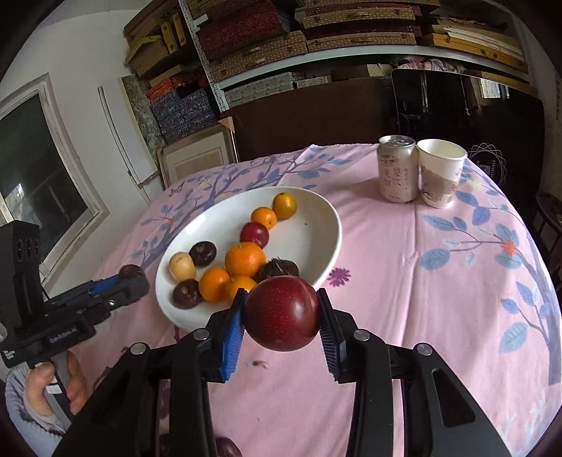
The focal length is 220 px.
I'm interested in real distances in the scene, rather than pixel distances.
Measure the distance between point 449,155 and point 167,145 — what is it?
1.57 meters

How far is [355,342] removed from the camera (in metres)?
0.07

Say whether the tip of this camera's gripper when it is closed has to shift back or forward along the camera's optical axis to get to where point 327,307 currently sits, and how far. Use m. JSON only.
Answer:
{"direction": "back", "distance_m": 0.032}

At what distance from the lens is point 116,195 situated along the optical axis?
109.1cm

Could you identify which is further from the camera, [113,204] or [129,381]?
[113,204]

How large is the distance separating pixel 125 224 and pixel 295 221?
4.487ft

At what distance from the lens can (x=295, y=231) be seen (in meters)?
0.30

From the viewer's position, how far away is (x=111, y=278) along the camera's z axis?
0.16m

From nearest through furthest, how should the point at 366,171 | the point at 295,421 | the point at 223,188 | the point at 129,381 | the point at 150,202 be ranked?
1. the point at 129,381
2. the point at 295,421
3. the point at 366,171
4. the point at 223,188
5. the point at 150,202

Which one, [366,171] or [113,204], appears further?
[113,204]

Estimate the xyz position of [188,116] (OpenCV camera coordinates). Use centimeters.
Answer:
(-63.2, -83.2, 119.2)

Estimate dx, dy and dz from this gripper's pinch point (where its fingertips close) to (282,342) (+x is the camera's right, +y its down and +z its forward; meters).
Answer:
(-0.001, 0.011, -0.037)

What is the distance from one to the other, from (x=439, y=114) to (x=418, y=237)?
2.819 feet

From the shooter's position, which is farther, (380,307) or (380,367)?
(380,307)

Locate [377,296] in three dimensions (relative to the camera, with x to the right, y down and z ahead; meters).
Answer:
(0.094, 0.057, 0.197)

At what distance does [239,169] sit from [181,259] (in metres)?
0.35

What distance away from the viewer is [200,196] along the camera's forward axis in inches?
19.74

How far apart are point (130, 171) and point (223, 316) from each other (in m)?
1.55

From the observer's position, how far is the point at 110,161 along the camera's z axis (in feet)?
3.29

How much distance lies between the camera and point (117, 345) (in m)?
0.23

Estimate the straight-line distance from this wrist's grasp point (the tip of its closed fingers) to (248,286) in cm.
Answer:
8.1

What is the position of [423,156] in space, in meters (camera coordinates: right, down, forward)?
(0.185, -0.109, 0.226)

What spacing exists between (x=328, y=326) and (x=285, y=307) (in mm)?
21

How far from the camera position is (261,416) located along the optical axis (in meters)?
0.14

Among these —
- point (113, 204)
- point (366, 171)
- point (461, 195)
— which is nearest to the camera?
point (461, 195)

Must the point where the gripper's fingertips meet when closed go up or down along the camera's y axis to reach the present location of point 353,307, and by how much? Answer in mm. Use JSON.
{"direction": "down", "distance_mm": 30}

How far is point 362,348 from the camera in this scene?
68mm
